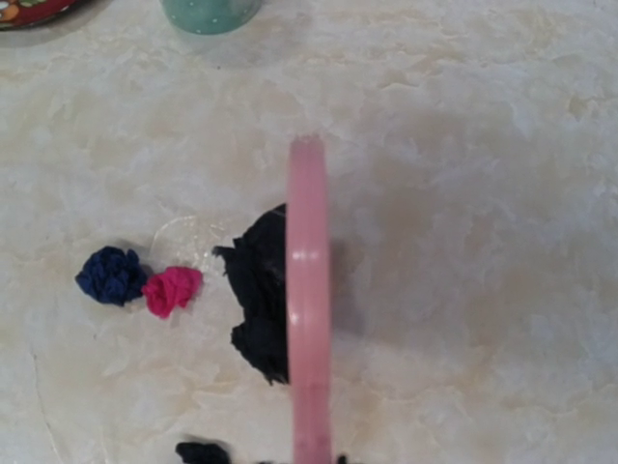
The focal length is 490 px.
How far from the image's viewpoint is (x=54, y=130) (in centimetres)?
31.2

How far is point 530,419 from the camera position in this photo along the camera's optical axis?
275 mm

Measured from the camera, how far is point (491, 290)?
295 mm

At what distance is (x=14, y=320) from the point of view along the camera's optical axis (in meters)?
0.278

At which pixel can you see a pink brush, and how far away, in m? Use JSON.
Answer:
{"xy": [307, 291], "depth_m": 0.112}

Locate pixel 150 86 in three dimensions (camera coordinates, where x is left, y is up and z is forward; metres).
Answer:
(0.106, 0.100, 0.323)

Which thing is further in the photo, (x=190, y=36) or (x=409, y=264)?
(x=190, y=36)

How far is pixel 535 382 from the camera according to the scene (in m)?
0.281

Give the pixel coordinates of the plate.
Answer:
(29, 9)

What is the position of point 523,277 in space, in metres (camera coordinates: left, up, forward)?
(-0.140, -0.029, 0.298)

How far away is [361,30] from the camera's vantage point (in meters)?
0.341

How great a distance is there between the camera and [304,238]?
0.379 ft

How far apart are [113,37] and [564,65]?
1.118 feet

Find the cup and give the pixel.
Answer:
(208, 13)

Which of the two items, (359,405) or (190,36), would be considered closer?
(359,405)

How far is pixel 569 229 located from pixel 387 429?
17.8 cm

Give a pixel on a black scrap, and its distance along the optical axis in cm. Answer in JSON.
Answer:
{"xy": [262, 301], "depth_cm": 21.4}

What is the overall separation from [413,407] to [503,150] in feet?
0.590

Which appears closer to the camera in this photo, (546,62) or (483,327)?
(483,327)

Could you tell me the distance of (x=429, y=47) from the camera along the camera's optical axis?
33.9cm

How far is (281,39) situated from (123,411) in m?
0.266
